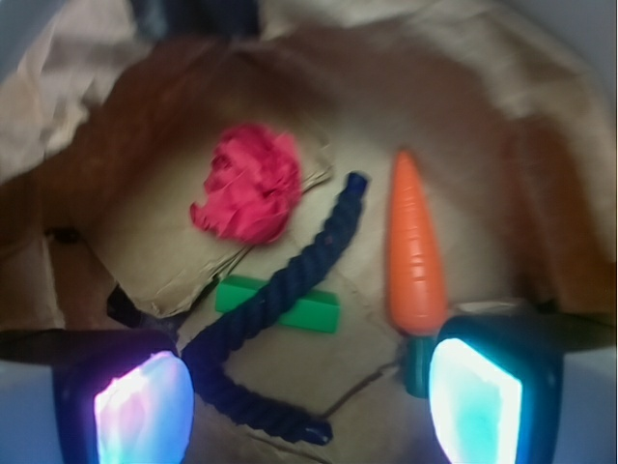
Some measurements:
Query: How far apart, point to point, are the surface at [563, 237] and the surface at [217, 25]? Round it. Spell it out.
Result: six inches
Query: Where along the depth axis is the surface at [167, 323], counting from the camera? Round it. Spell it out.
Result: seven inches
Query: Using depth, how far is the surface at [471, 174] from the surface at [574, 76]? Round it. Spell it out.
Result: three inches
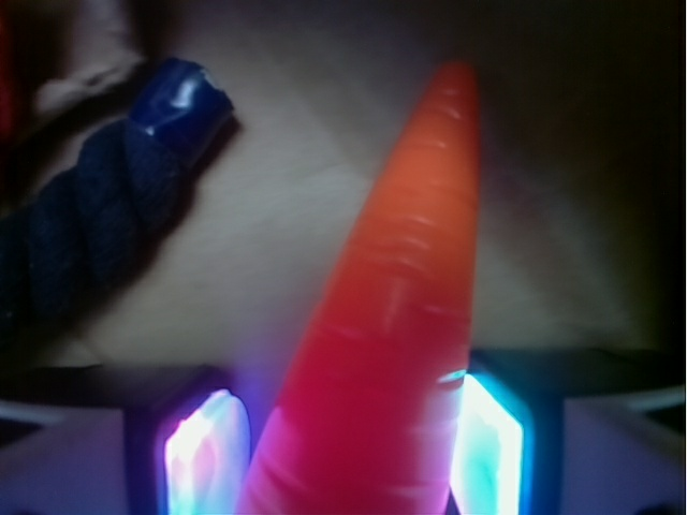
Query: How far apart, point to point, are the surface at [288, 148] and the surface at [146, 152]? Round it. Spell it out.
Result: one inch
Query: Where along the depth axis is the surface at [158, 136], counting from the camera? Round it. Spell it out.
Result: two inches
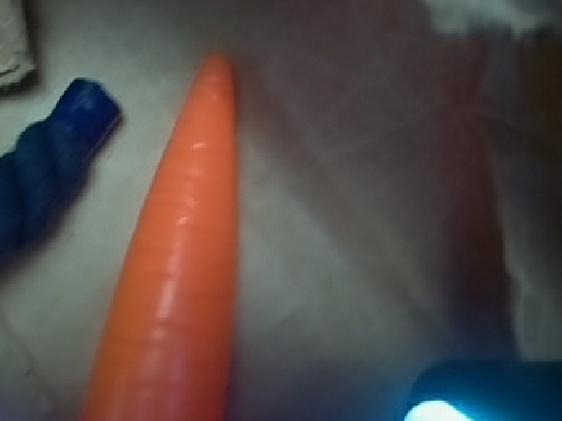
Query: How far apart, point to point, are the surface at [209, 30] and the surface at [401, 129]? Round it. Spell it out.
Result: two inches
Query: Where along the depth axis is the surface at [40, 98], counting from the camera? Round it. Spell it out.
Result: five inches
